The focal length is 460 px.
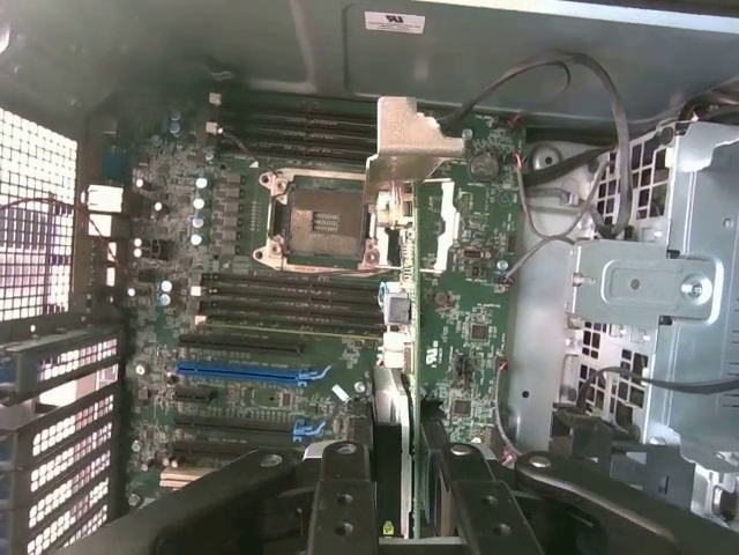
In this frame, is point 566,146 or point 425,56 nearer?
point 425,56

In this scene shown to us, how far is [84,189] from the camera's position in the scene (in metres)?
0.305

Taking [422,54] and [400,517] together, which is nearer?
[400,517]

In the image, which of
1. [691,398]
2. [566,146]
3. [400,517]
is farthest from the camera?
[566,146]

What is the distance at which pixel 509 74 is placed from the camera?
25.3cm

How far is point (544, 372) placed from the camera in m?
0.363

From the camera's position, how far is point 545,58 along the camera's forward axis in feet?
0.800

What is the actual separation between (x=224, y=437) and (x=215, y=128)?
22.5 cm

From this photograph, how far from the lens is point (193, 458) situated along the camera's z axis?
34.0 cm

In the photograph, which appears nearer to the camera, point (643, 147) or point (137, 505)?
point (643, 147)

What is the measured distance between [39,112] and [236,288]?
156 millimetres

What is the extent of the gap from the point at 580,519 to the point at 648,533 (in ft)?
0.052

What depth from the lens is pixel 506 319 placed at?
0.345 meters

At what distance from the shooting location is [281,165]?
0.335 metres

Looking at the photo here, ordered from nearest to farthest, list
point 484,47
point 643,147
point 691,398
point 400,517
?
point 400,517, point 484,47, point 691,398, point 643,147

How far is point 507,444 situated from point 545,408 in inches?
1.82

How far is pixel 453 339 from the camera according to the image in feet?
1.130

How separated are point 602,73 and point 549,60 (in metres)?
0.031

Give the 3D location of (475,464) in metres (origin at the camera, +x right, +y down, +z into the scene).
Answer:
(0.024, 0.041, 0.103)

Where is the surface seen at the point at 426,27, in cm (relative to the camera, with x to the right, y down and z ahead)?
(3.0, -13.1, 23.1)

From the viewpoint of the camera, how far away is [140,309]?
1.106 ft

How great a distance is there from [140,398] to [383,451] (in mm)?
274

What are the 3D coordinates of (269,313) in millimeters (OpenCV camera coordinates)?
(-73, 23, 336)
